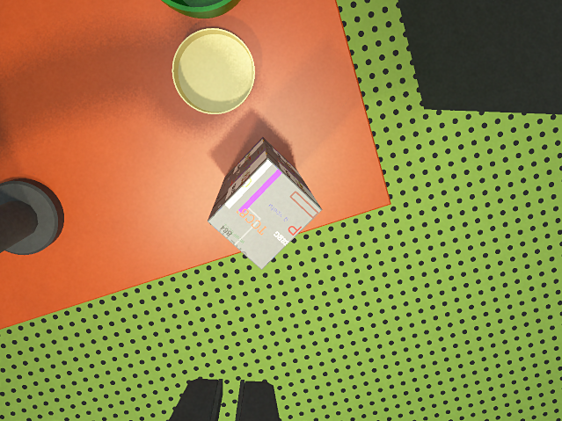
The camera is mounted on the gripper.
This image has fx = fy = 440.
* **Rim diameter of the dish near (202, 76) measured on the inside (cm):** 8.5
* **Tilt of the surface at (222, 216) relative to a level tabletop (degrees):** 0
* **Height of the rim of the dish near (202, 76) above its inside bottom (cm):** 2.9
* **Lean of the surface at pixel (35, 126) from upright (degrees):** 90
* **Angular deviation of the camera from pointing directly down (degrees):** 14
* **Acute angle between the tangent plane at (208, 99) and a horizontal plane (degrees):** 0
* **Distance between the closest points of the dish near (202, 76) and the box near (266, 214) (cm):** 4.4
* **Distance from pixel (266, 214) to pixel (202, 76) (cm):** 23.6
